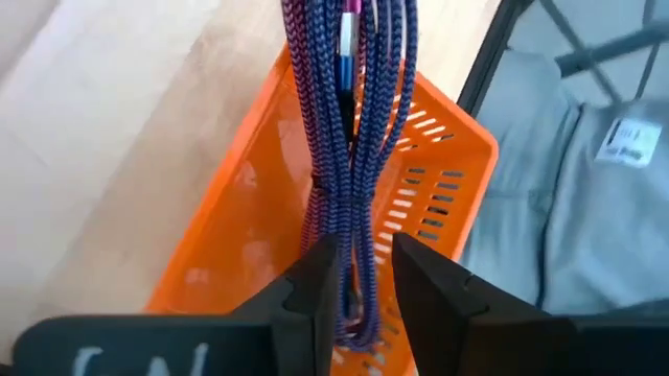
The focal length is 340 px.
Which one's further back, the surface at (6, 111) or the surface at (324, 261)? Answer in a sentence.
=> Looking at the surface at (6, 111) and the surface at (324, 261), the one further back is the surface at (6, 111).
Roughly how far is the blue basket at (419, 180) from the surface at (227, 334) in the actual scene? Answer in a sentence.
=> I can't answer that: there isn't a blue basket in the photo.
